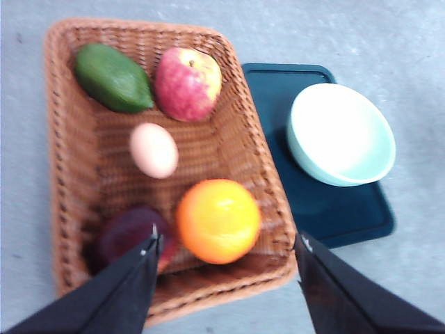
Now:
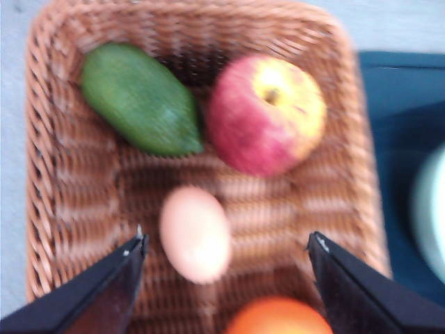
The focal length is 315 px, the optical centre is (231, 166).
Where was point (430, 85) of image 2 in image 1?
[287, 80]
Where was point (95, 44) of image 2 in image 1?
[81, 47]
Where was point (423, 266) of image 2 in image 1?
[304, 178]
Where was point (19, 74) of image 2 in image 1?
[21, 76]
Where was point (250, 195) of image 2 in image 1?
[186, 137]
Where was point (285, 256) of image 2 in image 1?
[215, 173]
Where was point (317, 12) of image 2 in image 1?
[209, 30]
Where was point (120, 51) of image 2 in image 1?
[100, 44]
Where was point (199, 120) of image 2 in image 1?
[149, 85]
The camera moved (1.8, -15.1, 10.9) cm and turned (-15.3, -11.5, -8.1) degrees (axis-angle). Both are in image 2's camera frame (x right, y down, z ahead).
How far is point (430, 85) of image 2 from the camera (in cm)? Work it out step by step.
Match in image 1: (287, 80)
Lens distortion: small
With the camera's turn undone = (287, 80) rotated by (15.3, 11.5, 8.1) degrees = (388, -14)
Disparity in y = -14 - 85 = -99 px
Pixels from centre = -14 - 166 = -180 px
Depth = (focal length * move down - pixels from centre * move ahead) / disparity = (315 * (-15.1) - (-180) * 10.9) / (-99) = (-4756.5 - (-1962)) / (-99) = -2794.5 / (-99) = 28.2 cm
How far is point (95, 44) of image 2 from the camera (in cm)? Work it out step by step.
Match in image 1: (81, 47)
Lens distortion: small
With the camera's turn undone = (81, 47) rotated by (15.3, 11.5, 8.1) degrees = (161, -68)
Disparity in y = -68 - 44 = -112 px
Pixels from centre = -68 - 166 = -234 px
Depth = (focal length * move down - pixels from centre * move ahead) / disparity = (315 * (-15.1) - (-234) * 10.9) / (-112) = (-4756.5 - (-2550.6)) / (-112) = -2205.9 / (-112) = 19.7 cm
